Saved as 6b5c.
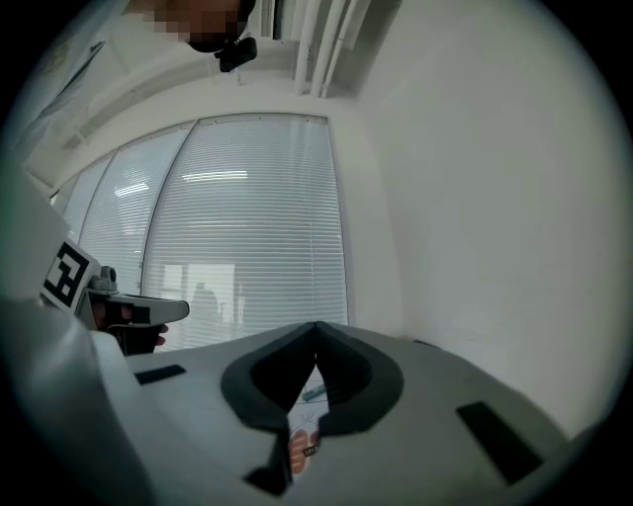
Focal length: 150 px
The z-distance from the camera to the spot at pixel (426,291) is 0.530 meters.
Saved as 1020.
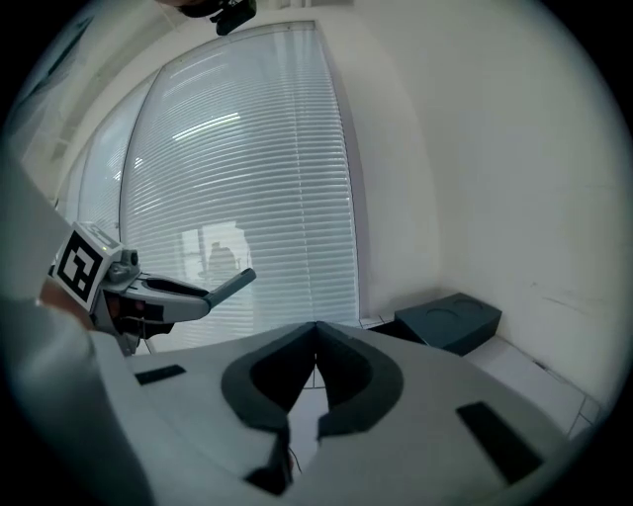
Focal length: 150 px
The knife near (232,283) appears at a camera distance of 0.182 meters.
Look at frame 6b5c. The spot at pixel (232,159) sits 0.733 meters from the camera.
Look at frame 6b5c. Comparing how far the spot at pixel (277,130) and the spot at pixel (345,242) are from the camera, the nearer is the spot at pixel (345,242).
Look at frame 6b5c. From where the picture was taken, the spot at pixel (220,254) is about 0.619 meters away.
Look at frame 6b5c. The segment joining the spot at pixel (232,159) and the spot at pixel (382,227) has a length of 0.943 meters.
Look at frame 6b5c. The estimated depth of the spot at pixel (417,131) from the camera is 0.506 meters.
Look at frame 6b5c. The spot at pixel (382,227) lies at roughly 0.761 meters from the camera.
